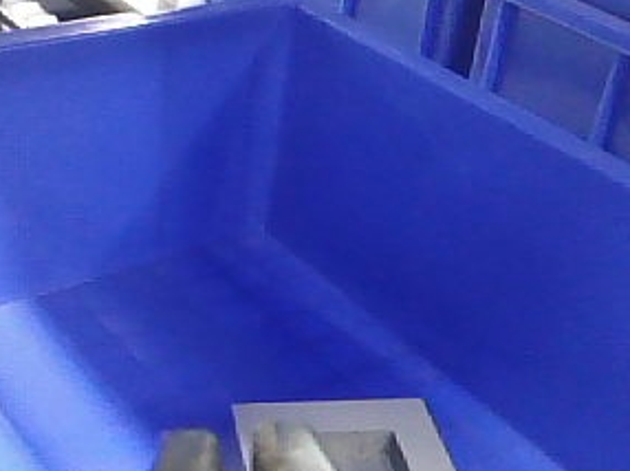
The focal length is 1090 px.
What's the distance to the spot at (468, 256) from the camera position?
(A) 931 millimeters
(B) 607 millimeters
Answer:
B
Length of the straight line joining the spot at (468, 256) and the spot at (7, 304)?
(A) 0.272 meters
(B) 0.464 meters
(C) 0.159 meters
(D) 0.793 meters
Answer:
A
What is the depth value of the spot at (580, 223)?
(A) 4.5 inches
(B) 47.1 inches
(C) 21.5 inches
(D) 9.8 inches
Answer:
C
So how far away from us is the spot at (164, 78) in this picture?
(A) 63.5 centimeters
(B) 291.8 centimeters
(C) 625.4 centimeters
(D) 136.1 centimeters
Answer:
A
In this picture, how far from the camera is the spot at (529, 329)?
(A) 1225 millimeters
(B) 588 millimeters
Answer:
B
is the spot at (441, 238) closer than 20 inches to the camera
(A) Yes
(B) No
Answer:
B
